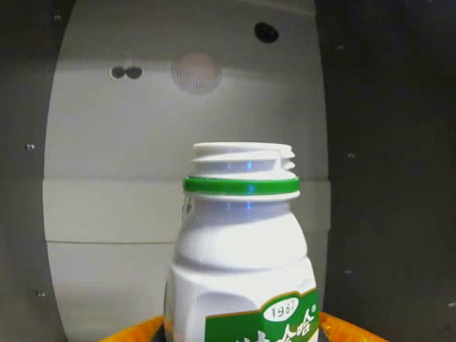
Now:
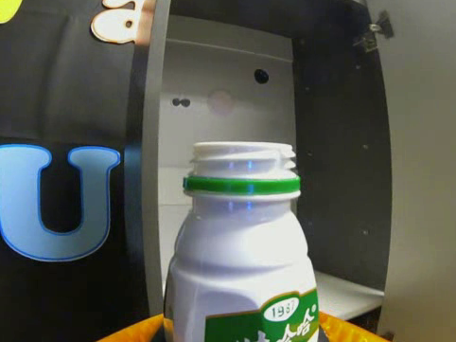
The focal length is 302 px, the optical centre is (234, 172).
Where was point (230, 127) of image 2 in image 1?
[215, 103]
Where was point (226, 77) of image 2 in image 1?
[206, 33]
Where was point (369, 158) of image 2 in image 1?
out of view
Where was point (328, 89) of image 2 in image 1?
[379, 43]
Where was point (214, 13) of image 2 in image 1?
out of view
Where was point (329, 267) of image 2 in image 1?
out of view
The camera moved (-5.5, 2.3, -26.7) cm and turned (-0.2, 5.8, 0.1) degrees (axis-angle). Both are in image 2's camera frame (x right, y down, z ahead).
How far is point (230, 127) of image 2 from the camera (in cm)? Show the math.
Same point in image 1: (215, 103)
Lens distortion: too large to triangulate
Depth by eye ~ 61.6 cm
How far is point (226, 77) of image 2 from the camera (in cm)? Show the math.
Same point in image 1: (206, 33)
Lens distortion: too large to triangulate
Depth by eye ~ 61.9 cm
